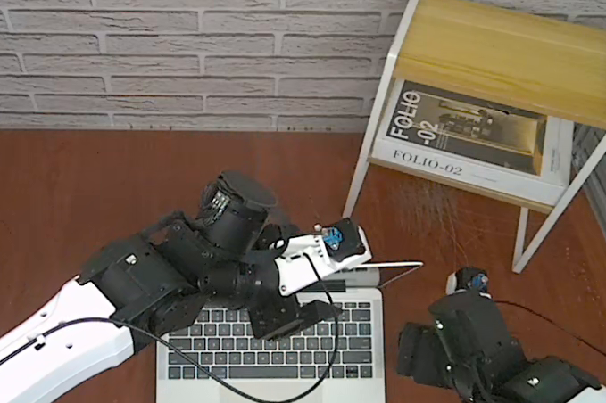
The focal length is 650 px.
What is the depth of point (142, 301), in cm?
49.0
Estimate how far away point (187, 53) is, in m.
1.128
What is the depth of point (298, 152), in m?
1.204
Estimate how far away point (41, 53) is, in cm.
113.1
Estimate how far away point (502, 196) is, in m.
0.932
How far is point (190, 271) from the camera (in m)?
0.540
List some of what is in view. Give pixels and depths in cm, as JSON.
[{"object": "white wooden side shelf", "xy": [553, 65], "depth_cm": 86.7}, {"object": "Folio 02 book", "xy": [433, 127], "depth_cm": 96.2}]
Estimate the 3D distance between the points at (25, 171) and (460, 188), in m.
0.743
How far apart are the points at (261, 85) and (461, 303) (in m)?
0.627
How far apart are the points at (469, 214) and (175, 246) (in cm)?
72.5
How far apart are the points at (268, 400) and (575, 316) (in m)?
0.710
